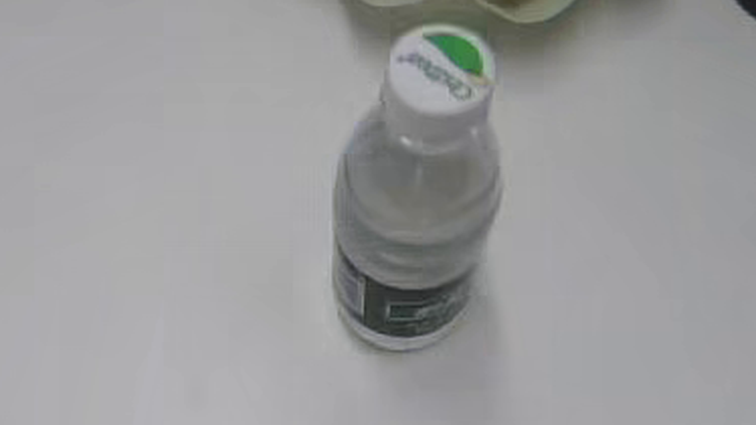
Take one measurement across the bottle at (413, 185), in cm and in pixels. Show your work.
Actual size: about 5.6 cm
Edges: (338, 161), (496, 212)
Size in pixels = sqrt((496 - 338)^2 + (212 - 161)^2) = 166 px
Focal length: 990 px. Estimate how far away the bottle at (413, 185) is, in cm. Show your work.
Distance = focal length * actual size / size in pixels = 990 * 5.6 / 166 = 33.4 cm
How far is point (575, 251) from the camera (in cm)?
44.6
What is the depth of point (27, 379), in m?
0.439
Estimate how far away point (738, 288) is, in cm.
43.7
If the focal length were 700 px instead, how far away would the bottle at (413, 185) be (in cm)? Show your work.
Distance = focal length * actual size / size in pixels = 700 * 5.6 / 166 = 23.6 cm
